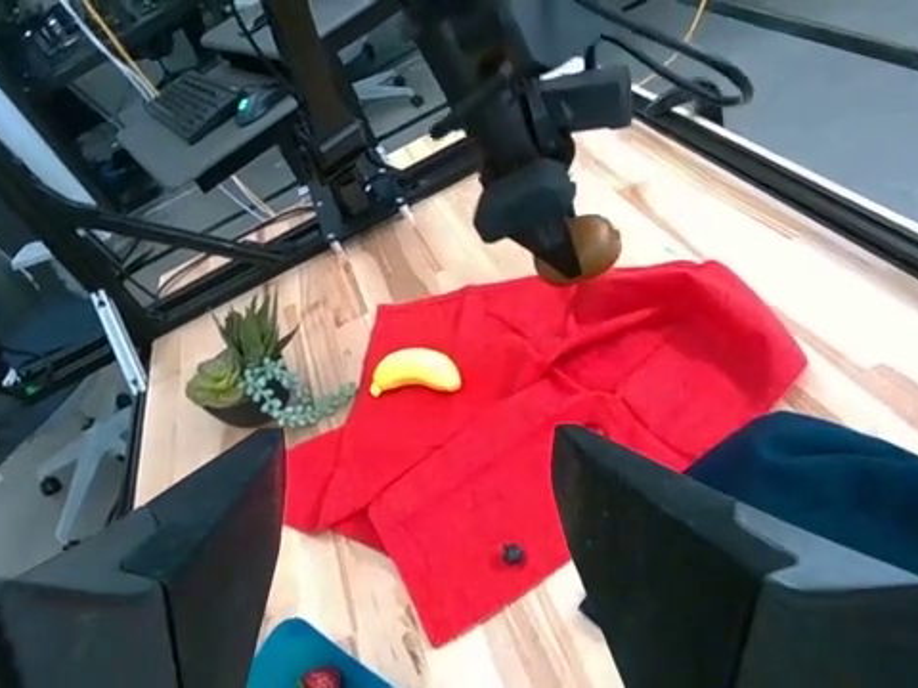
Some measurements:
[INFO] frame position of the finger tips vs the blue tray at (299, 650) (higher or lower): higher
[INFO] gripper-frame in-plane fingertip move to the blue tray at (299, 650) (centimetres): 6 to the left, then 29 down
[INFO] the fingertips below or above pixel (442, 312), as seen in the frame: below
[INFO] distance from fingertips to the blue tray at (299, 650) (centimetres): 37
